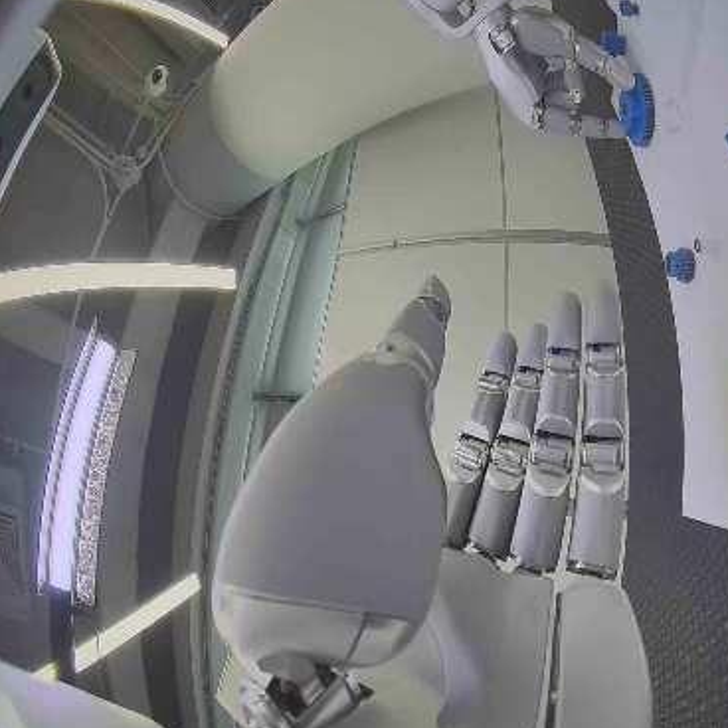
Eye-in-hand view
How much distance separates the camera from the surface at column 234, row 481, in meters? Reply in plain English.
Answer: From where the picture was taken, the surface at column 234, row 481 is about 1.442 meters away.
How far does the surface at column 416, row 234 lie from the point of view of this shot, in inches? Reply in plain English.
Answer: The estimated depth of the surface at column 416, row 234 from the camera is 46.0 inches.
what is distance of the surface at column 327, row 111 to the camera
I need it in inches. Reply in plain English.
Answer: From where the picture was taken, the surface at column 327, row 111 is about 47.4 inches away.
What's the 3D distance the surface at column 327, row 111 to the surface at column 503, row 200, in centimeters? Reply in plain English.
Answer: The Euclidean distance from the surface at column 327, row 111 to the surface at column 503, row 200 measures 95.3 centimeters.
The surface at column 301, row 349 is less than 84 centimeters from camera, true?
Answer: No
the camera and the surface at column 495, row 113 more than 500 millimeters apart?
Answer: Yes
